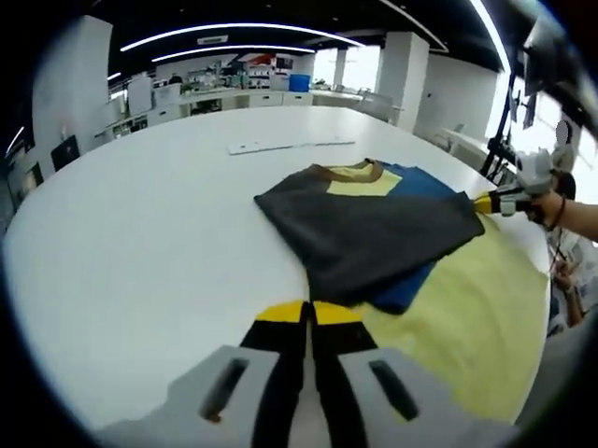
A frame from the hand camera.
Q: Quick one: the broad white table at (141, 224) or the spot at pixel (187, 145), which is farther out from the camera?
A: The spot at pixel (187, 145) sits farther back.
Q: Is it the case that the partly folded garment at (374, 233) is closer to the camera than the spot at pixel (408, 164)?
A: Yes
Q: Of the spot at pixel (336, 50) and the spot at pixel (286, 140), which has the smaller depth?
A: The spot at pixel (286, 140) is the nearer one.
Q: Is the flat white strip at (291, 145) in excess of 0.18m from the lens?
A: Yes
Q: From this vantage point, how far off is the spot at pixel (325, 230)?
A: Roughly 0.189m.
